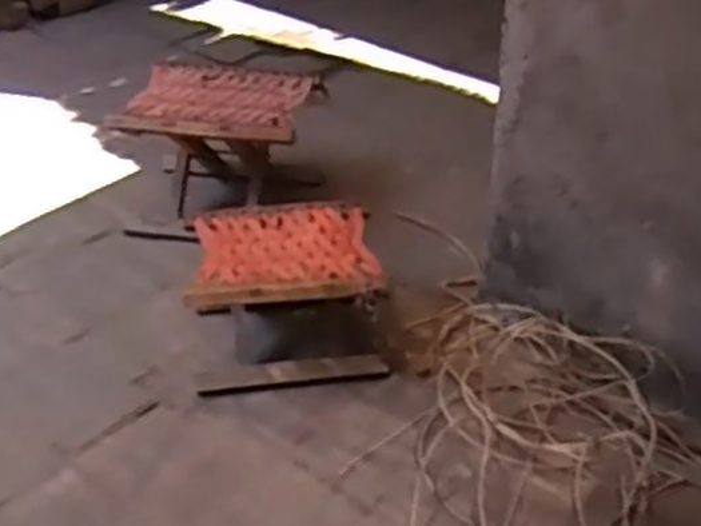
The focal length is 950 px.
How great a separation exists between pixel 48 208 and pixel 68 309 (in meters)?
0.352

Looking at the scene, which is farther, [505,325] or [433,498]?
[505,325]

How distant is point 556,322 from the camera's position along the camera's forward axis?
1.440 m

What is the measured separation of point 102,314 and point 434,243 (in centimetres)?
63.2

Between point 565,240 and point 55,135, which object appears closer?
point 565,240

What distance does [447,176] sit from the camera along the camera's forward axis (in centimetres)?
206.7

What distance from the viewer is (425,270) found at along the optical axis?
5.864 feet

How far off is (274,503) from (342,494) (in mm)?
93

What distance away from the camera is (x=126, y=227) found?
177.2cm

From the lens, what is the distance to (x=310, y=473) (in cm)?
128.8

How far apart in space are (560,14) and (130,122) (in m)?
0.758

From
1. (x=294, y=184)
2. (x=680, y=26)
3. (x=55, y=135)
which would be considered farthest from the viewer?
(x=55, y=135)

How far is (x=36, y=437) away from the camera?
1.356 m

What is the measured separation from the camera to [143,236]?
1751 mm

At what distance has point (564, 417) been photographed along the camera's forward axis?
1.424 metres

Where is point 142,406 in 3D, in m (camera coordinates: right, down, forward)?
(-0.310, 0.214, 1.414)

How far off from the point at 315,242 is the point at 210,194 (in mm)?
529

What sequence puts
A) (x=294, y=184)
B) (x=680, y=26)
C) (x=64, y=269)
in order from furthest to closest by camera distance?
1. (x=294, y=184)
2. (x=64, y=269)
3. (x=680, y=26)

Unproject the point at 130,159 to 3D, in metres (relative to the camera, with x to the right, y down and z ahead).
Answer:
(-0.468, -0.220, 2.016)

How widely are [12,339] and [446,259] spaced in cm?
77.3

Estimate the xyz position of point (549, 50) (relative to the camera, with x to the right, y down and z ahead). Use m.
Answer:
(0.270, -0.289, 1.284)

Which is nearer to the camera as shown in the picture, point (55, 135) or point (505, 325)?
point (505, 325)

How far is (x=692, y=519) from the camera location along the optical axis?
1.222 metres
